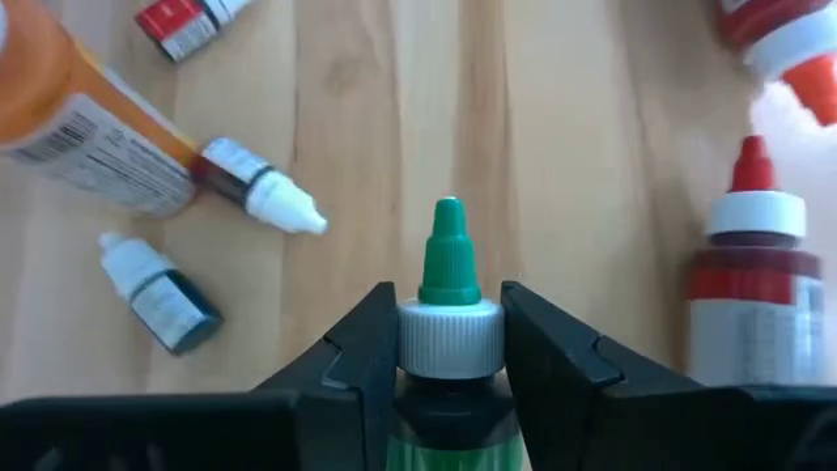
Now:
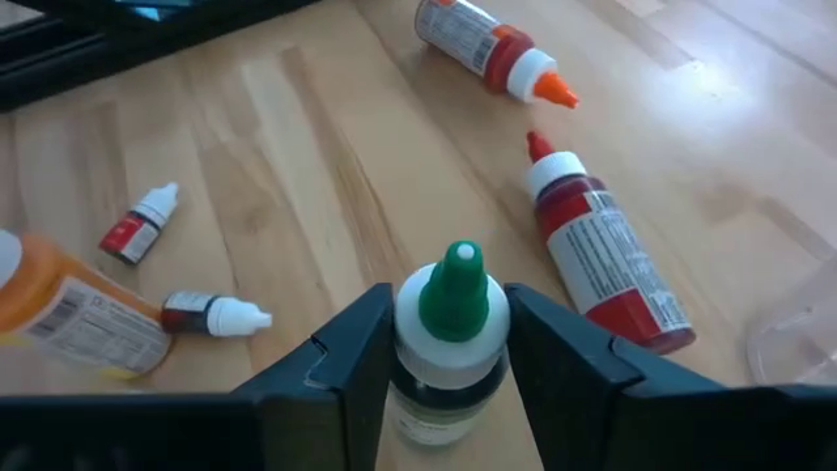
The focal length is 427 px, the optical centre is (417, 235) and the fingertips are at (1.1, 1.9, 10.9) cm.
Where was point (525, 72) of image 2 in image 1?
[790, 44]
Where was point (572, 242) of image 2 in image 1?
[743, 331]
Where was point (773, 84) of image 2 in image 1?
out of view
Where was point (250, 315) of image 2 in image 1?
[302, 214]
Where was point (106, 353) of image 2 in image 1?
[114, 195]
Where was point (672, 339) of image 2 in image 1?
out of view
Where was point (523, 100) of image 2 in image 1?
[762, 79]
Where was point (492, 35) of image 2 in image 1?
out of view
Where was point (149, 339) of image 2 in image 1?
[171, 188]
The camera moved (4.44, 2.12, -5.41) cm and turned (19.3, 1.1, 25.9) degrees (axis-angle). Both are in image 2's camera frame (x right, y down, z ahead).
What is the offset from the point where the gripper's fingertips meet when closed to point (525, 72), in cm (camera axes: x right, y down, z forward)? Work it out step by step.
Same point in image 1: (790, 44)
Lens distortion: small
Without the rotation = (790, 44) rotated by (-19.3, -1.1, -25.9) degrees = (655, 79)
Shift in x = 655 - 525 = 130 px
Pixels from centre = 655 - 417 = 238 px
Depth = (focal length × move right - pixels from centre × move ahead) / shift = (427 × 4.44 - 238 × (-5.41)) / 130 = (1895.88 - (-1287.58)) / 130 = 3183.46 / 130 = 24.5 cm
Right of the camera = (x - centre x) × depth / focal length = (525 - 417) × 24.5 / 427 = 6.2 cm
Down from the camera = (y - centre y) × depth / focal length = (72 - 235) × 24.5 / 427 = -9.4 cm
From the fingertips = (right, down, depth) - fingertips = (6.2, -9.4, 24.5) - (1.1, 1.9, 10.9) = (5.1, -11.3, 13.6) cm
Would closing now pinch that exact spot? no
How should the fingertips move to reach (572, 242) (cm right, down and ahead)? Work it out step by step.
Same point in image 1: (743, 331)
Lens distortion: small
Without the rotation = (743, 331) rotated by (-19.3, -1.1, -25.9) degrees = (797, 320)
Shift in x = 797 - 572 = 225 px
Pixels from centre = 797 - 417 = 380 px
Depth = (focal length × move right - pixels from centre × move ahead) / shift = (427 × 4.44 - 380 × (-5.41)) / 225 = (1895.88 - (-2055.8)) / 225 = 3951.68 / 225 = 17.6 cm
Right of the camera = (x - centre x) × depth / focal length = (572 - 417) × 17.6 / 427 = 6.4 cm
Down from the camera = (y - centre y) × depth / focal length = (242 - 235) × 17.6 / 427 = 0.3 cm
From the fingertips = (right, down, depth) - fingertips = (6.4, 0.3, 17.6) - (1.1, 1.9, 10.9) = (5.3, -1.6, 6.7) cm
Would closing now pinch that exact spot? no
